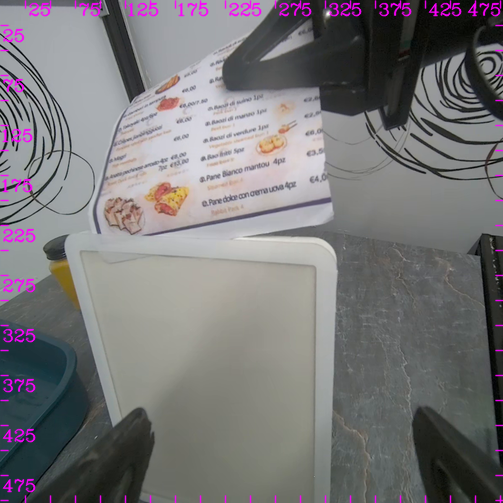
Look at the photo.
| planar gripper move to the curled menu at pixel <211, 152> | Left: 4.0 centimeters and up: 6.4 centimeters |
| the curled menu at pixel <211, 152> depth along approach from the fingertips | 10.6 centimeters |
